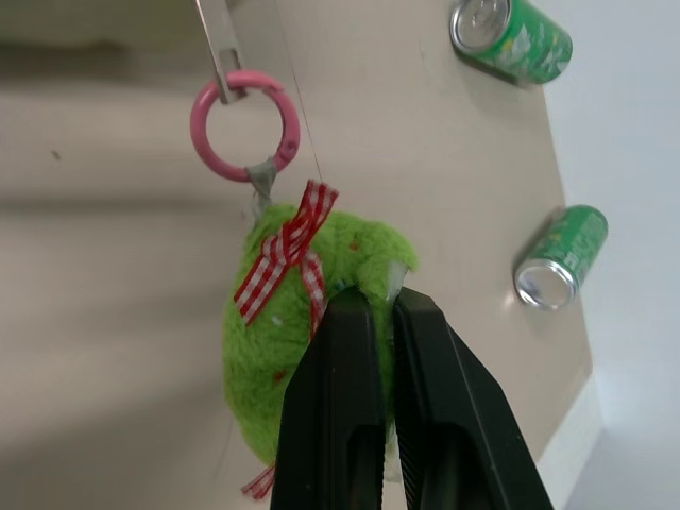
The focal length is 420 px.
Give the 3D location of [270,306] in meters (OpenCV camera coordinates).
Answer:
(-0.015, 0.012, 0.099)

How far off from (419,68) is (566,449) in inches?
18.90

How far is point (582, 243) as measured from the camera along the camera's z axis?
1.434 feet

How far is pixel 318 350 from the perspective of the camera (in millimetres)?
74

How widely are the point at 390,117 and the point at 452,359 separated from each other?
0.262 meters

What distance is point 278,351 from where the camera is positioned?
3.84 inches

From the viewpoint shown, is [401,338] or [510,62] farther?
[510,62]

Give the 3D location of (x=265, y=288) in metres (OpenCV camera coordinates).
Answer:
(-0.016, 0.008, 0.098)

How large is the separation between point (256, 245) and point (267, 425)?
4.3 cm

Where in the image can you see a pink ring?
(239, 126)

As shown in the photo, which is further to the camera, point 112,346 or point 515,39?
point 515,39

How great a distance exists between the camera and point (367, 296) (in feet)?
0.289

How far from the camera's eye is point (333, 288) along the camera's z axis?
9.5 centimetres

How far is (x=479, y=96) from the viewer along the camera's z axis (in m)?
0.404

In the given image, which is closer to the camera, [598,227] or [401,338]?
[401,338]

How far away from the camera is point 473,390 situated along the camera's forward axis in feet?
0.217

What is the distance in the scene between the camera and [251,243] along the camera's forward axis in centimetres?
10.6

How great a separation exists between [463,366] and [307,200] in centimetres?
5.3
